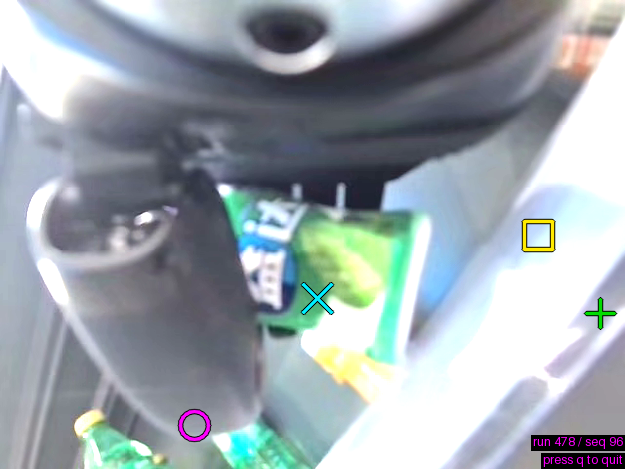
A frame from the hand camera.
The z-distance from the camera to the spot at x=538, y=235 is 8.3 centimeters.
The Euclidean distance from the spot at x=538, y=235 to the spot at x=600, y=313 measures 4.0 centimeters.
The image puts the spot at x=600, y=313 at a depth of 9.4 centimeters.
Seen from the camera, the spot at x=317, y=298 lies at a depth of 8.5 centimeters.
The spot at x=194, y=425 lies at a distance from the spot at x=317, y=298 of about 4.6 centimeters.
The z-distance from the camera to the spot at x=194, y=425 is 7.8 centimeters.
